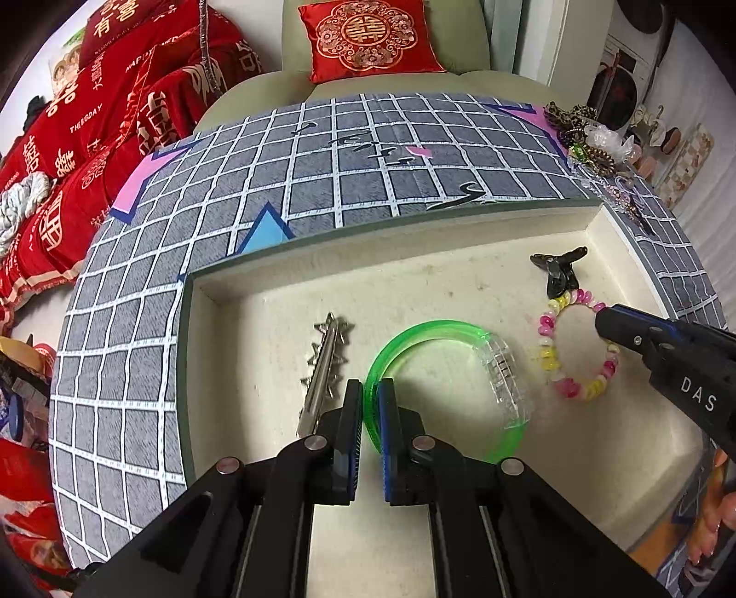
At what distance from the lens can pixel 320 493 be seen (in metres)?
0.065

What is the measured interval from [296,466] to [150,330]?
16.1cm

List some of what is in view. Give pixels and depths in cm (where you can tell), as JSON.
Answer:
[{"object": "red cushion", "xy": [368, 36]}, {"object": "green bangle", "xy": [432, 329]}, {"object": "pink-yellow bead bracelet", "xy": [574, 389]}, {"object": "shallow cream tray", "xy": [441, 234], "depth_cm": 15.3}, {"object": "silver star hair clip", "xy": [324, 363], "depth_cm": 13.1}]

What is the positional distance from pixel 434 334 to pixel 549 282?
0.277ft

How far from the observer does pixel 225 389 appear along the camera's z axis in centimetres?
13.1

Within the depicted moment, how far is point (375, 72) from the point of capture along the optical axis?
606 mm

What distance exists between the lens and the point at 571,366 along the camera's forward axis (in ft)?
0.431

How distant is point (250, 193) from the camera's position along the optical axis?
20.7 centimetres

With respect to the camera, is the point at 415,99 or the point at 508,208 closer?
the point at 508,208

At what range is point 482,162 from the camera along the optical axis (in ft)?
0.714

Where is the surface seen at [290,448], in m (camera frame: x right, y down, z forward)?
(-0.024, 0.039, 0.074)

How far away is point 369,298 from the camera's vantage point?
15.3 cm

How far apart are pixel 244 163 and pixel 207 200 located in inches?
2.22

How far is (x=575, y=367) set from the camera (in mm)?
131

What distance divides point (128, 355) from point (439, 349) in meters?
0.207

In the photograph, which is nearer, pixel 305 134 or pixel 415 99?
pixel 305 134

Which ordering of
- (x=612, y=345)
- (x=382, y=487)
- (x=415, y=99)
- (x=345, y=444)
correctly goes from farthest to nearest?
1. (x=415, y=99)
2. (x=612, y=345)
3. (x=382, y=487)
4. (x=345, y=444)

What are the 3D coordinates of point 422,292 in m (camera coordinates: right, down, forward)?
(0.028, -0.012, 0.154)
